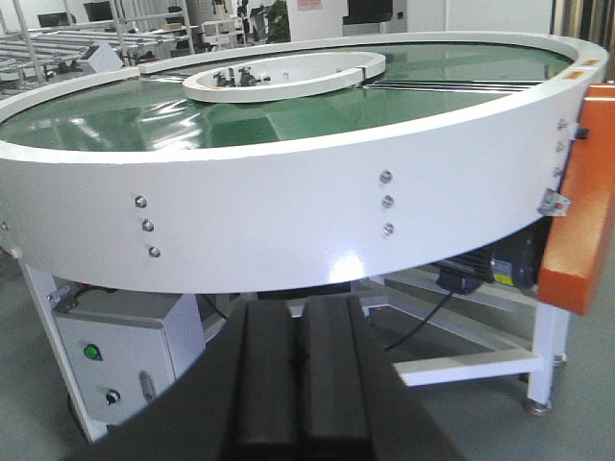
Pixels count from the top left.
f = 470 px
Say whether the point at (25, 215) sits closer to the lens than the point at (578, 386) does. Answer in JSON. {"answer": true}
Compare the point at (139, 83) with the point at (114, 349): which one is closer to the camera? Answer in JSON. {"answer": "point at (114, 349)"}
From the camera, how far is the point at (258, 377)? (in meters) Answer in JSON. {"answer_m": 0.090}
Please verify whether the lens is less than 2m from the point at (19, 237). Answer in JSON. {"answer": true}
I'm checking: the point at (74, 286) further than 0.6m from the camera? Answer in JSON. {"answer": true}
